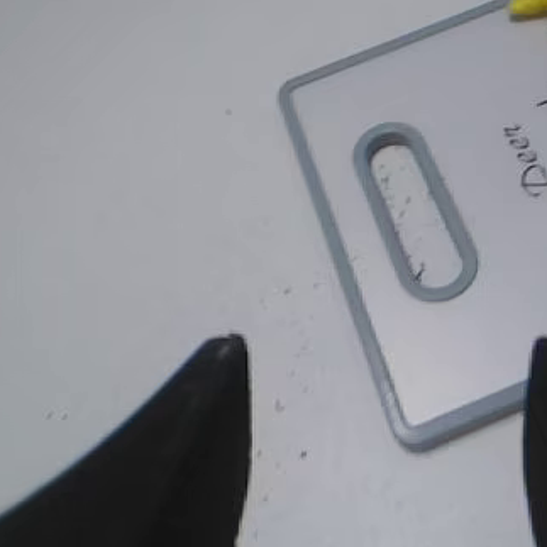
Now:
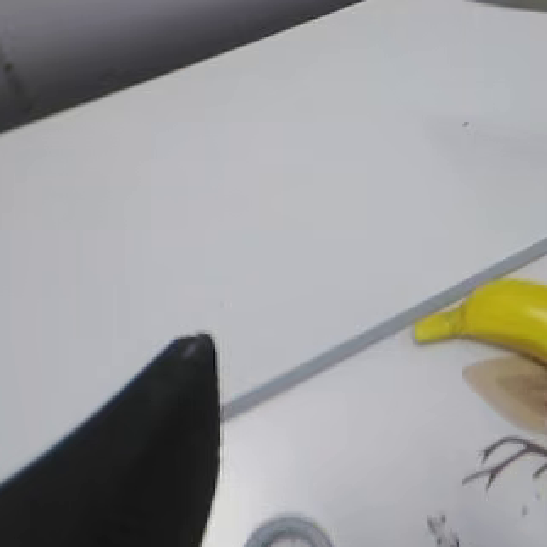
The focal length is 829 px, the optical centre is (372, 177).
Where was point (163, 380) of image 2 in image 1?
on the gripper
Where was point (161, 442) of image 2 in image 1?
on the gripper
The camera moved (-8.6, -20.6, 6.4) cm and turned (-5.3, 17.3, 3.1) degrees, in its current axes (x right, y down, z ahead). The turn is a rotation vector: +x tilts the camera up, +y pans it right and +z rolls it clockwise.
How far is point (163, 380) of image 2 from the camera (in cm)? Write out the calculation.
In image 1: it moves with the camera, so can't triangulate
Depth by eye ≈ 10.1 cm
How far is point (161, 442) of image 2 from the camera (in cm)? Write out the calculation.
In image 1: it moves with the camera, so can't triangulate
Depth by eye ≈ 9.5 cm
